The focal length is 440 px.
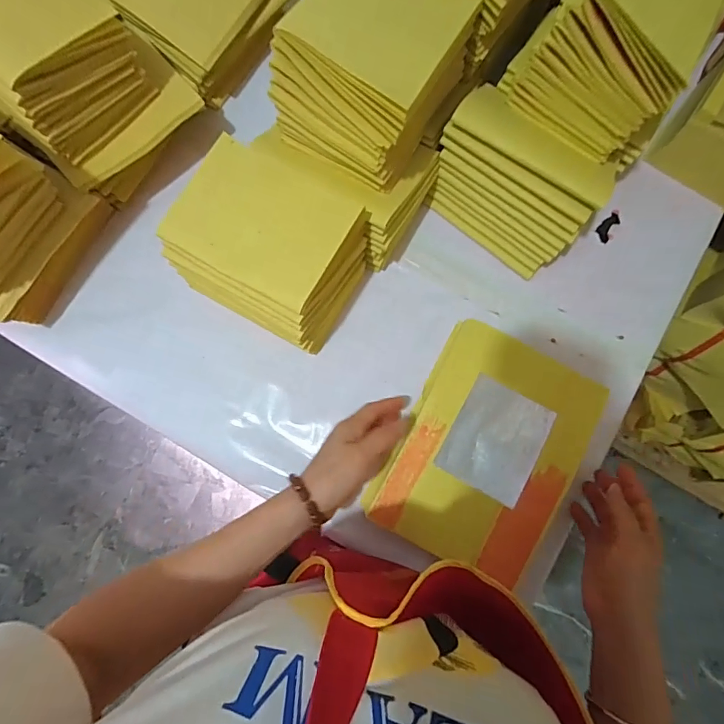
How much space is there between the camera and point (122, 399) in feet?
1.594

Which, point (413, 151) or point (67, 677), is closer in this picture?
point (67, 677)

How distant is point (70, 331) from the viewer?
502mm

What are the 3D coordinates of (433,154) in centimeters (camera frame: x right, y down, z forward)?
(7.3, -21.1, 45.3)

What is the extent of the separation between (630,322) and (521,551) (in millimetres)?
280

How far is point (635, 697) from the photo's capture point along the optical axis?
32.6cm

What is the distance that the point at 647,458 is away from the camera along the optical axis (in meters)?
1.223

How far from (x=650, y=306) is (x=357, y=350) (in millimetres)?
334

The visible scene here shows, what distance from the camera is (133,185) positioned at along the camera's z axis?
1.685 ft

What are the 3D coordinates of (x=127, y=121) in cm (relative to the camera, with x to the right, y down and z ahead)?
(-24.6, -25.2, 46.4)

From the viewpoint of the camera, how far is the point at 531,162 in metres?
0.414

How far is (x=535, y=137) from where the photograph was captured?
446 mm

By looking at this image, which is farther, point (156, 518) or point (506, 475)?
point (156, 518)

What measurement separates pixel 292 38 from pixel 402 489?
0.386 m

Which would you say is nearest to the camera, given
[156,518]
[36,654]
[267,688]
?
[267,688]

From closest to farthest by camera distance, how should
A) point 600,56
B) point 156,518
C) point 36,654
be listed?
point 36,654
point 600,56
point 156,518

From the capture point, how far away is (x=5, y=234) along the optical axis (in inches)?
16.07

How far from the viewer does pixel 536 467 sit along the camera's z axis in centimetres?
43.5

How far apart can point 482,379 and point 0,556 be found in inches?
62.10

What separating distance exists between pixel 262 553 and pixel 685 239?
22.38 inches

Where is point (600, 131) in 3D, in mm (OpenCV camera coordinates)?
(218, -210, 405)

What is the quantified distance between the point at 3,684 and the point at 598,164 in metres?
0.580

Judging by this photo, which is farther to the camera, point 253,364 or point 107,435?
point 107,435
